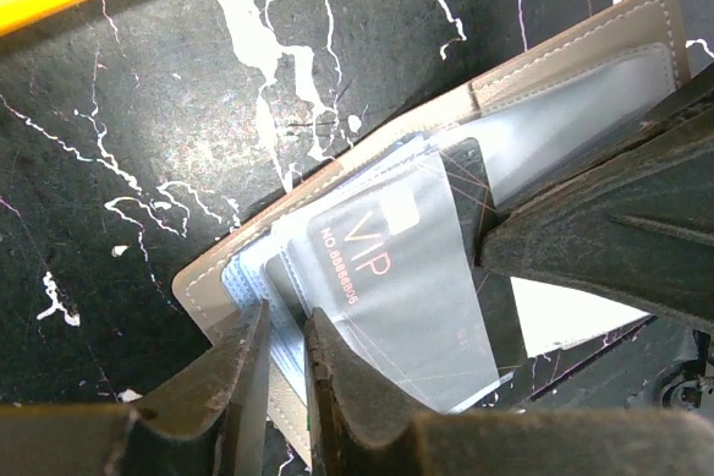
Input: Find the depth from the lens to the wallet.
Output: 14.9 centimeters
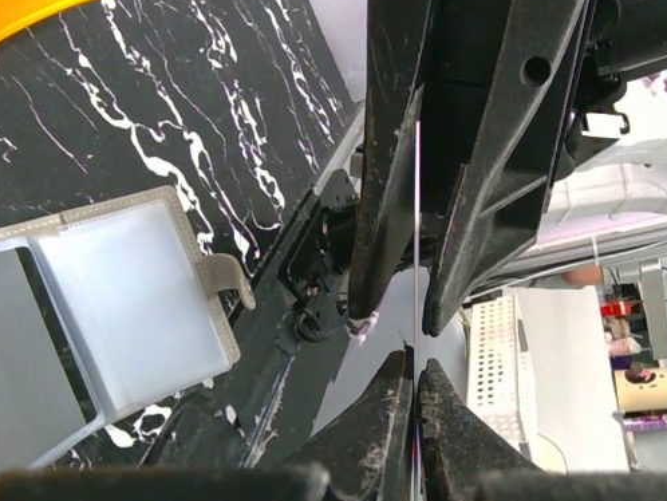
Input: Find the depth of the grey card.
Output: 23.7 centimeters
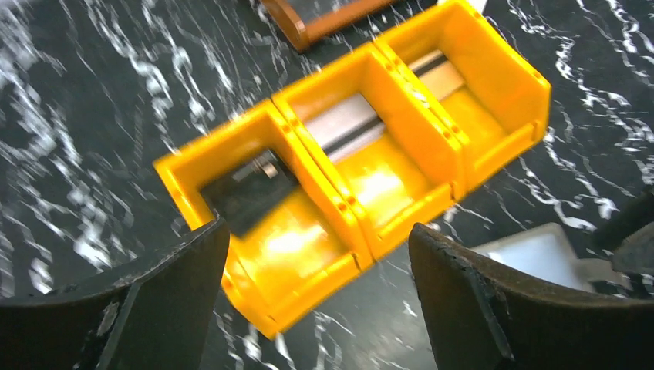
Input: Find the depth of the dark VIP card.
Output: 35.0 centimeters
